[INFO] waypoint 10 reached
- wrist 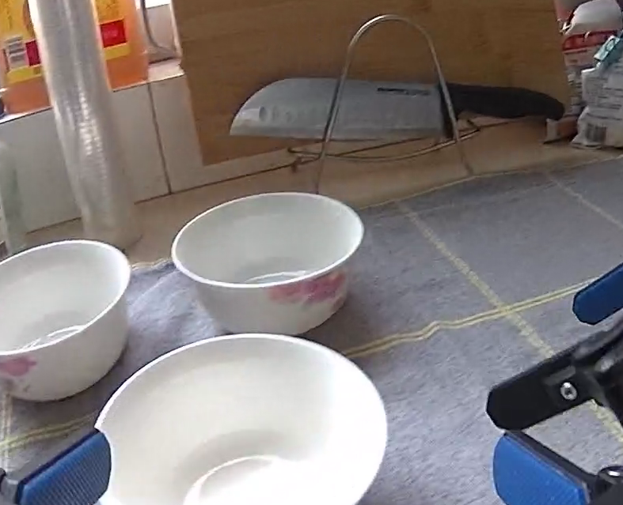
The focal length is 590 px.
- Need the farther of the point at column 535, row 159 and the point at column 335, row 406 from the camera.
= point at column 535, row 159
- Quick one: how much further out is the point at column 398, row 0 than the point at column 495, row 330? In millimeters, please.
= 132
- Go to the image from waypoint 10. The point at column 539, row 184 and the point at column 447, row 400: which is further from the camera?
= point at column 539, row 184
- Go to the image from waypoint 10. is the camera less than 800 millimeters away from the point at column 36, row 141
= Yes
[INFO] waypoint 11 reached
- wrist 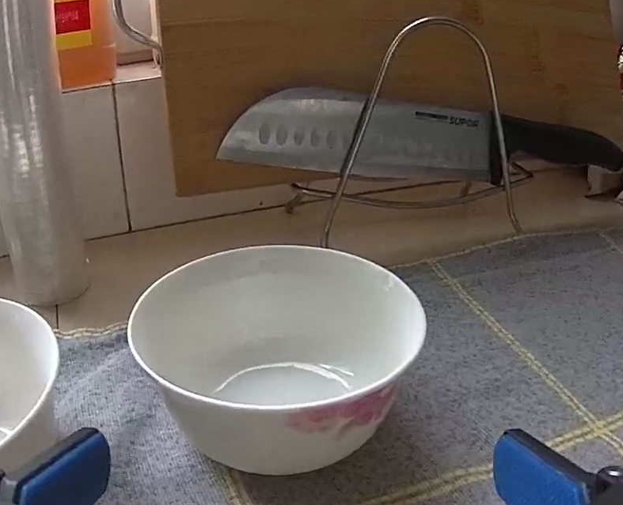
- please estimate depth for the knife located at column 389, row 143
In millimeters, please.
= 345
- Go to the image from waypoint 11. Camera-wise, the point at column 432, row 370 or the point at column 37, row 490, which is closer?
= point at column 37, row 490
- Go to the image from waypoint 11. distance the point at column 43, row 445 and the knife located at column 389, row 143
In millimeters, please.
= 253
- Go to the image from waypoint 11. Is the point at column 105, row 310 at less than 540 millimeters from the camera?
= Yes
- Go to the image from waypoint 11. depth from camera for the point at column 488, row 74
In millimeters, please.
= 339
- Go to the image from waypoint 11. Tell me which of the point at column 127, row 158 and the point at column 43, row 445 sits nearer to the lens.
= point at column 43, row 445
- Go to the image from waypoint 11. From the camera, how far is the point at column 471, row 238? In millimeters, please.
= 390
